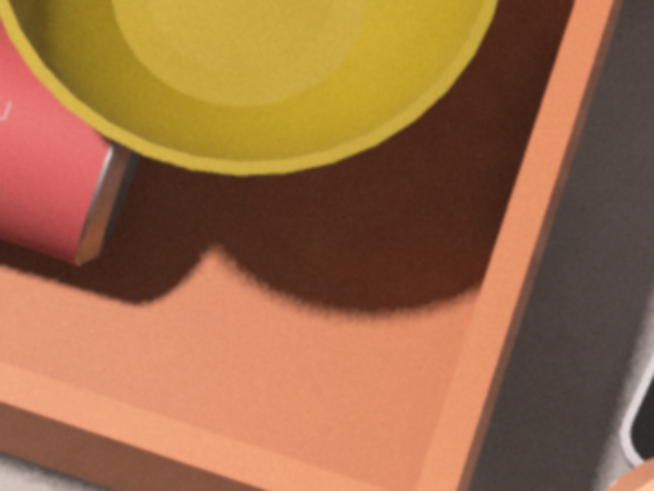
- What's the depth of the spot at column 524, row 122 in this frame? [centimeters] A rough figure will do. Write numbers in words.
- Fifty-one centimetres
- In this picture, how far from the camera is the spot at column 216, row 232? [centimeters] A rough figure will do. Write numbers in words.
- Fifty centimetres
- The spot at column 69, row 6 is how far from the camera? [centimeters] A rough figure will do. Write numbers in words.
- Forty-six centimetres
- For this image, determine the depth of the spot at column 464, row 105. [centimeters] A rough figure will do. Write numbers in words.
- Fifty-one centimetres
